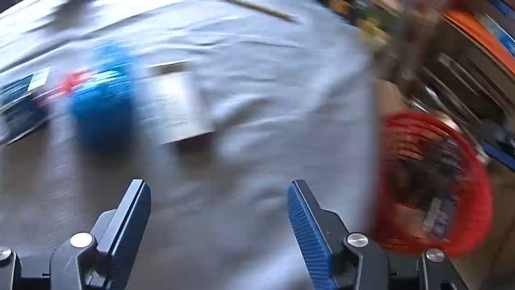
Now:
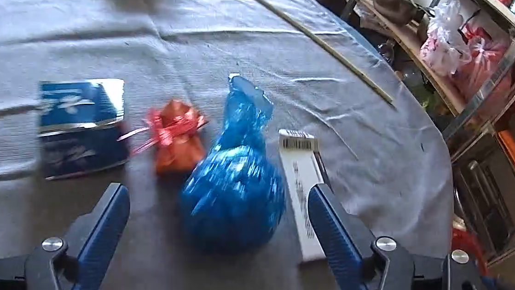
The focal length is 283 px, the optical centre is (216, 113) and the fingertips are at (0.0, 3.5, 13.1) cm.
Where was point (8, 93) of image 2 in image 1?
out of view
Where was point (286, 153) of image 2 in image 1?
[160, 77]
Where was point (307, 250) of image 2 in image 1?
[173, 135]
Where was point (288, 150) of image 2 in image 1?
[163, 76]
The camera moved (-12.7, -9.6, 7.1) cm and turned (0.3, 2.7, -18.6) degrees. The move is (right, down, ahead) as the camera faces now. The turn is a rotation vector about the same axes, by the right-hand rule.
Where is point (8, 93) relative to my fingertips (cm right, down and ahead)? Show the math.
In image 1: out of view, so can't triangulate
Depth ~ 22.4 cm
Right of the camera ~ -20.6 cm
Down from the camera ~ -1.9 cm
From the fingertips = (right, down, depth) - fingertips = (-20.6, -1.9, 22.4) - (0.0, 3.5, 13.1) = (-20.6, -5.4, 9.3) cm
Between the fingers? no
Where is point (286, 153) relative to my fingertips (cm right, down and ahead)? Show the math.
In image 1: (160, 77)
Lens distortion: small
With the camera's turn undone = (160, 77) rotated by (-0.3, -2.7, 18.6) degrees = (161, 60)
Parallax in x = 161 - 286 = -125 px
Pixels from centre = 161 - 216 = -55 px
Depth = (focal length * move right - pixels from centre * move ahead) / parallax = (283 * (-12.7) - (-55) * 7.1) / (-125) = (-3594.1 - (-390.5)) / (-125) = -3203.6 / (-125) = 25.6 cm
Right of the camera ~ 6.5 cm
Down from the camera ~ 3.7 cm
From the fingertips = (right, down, depth) - fingertips = (6.5, 3.7, 25.6) - (0.0, 3.5, 13.1) = (6.5, 0.2, 12.5) cm
Between the fingers? no
